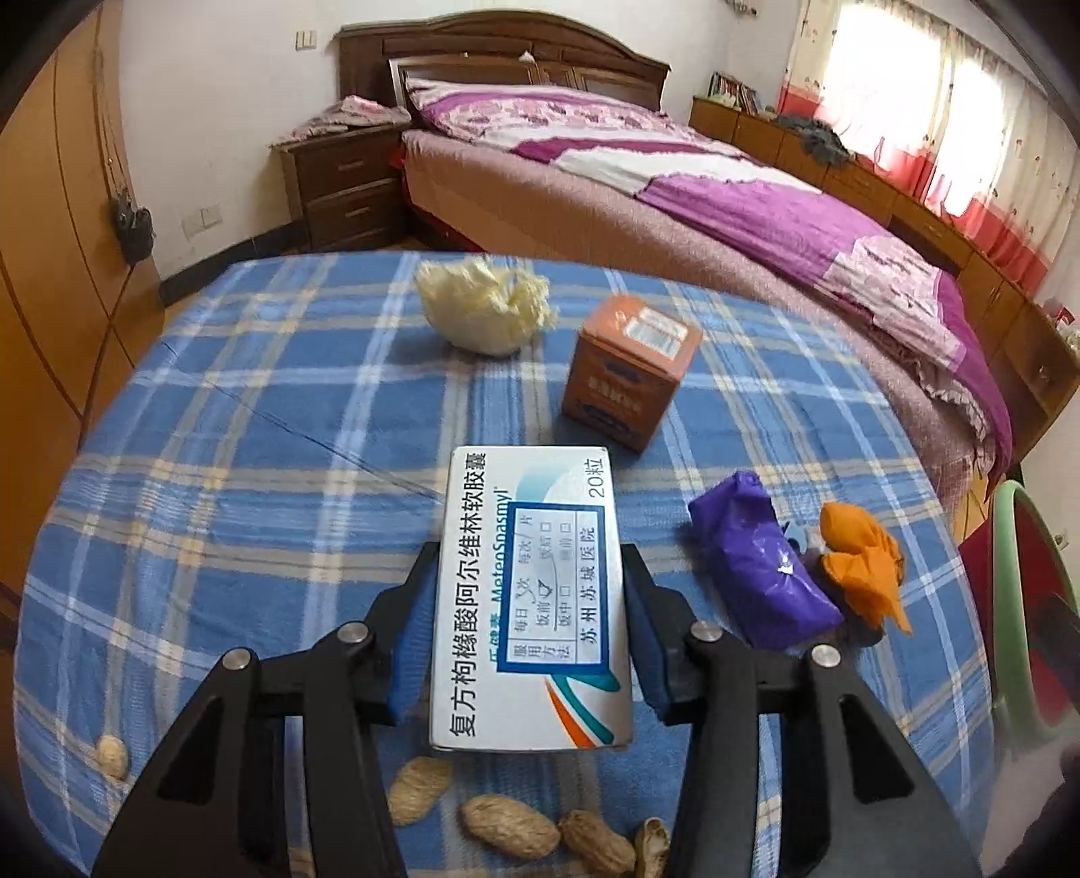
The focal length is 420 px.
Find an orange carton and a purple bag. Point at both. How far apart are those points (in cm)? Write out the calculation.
Orange carton: at (632, 354), depth ≈ 15.4 cm
Purple bag: at (759, 574), depth ≈ 13.0 cm
Gap across the image ≈ 9.3 cm
Depth gap = 15.4 - 13.0 = 2.4 cm
Distance = √(gap across the image² + depth gap²) = √(9.3² + 2.4²) = 9.6 cm
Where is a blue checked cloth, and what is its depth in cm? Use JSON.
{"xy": [264, 477], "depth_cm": 15.4}
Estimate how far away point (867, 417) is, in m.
0.23
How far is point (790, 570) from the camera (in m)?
0.13
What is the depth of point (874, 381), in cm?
26.8
